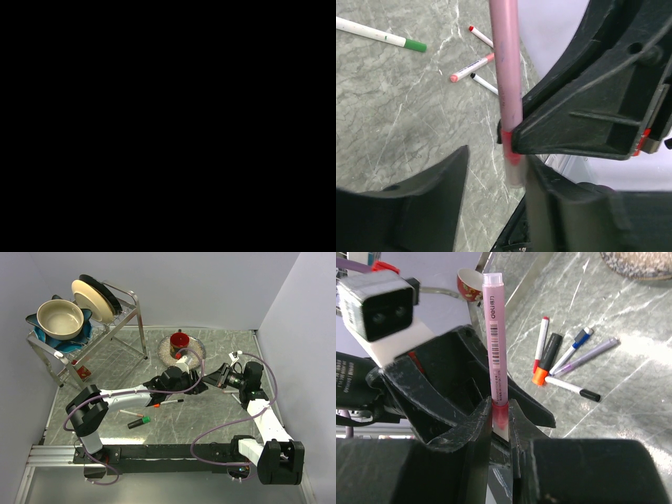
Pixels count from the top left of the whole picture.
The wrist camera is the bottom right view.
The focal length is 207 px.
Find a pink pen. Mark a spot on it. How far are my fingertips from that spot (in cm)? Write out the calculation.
Where the fingertips would meet: pixel (500, 402), depth ≈ 14.9 cm
Pink pen: pixel (495, 336), depth ≈ 11.6 cm
Forward = object depth - fingertip depth = 11.6 - 14.9 = -3.3 cm
Right of the fingertips ≈ -0.2 cm
Down from the fingertips ≈ -4.1 cm
Straight-line distance = √(forward² + right² + down²) = √((-3.3)² + (-0.2)² + (-4.1)²) = 5.3 cm
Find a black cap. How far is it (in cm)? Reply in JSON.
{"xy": [590, 395], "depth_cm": 31.1}
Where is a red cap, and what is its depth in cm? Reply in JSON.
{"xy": [536, 364], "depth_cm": 43.3}
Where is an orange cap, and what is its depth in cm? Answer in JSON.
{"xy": [538, 378], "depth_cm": 41.2}
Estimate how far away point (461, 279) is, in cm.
61.7
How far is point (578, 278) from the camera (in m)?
0.38
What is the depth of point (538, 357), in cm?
43.3
